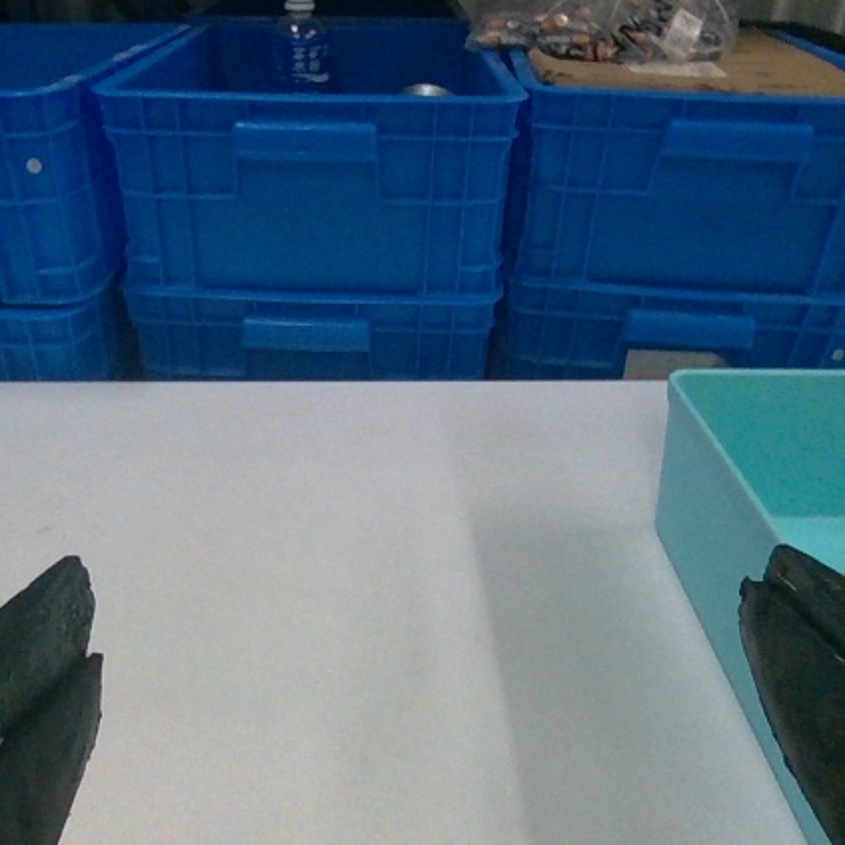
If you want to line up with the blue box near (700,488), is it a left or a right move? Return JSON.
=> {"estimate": "right"}
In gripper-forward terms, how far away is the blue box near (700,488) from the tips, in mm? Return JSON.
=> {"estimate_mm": 251}
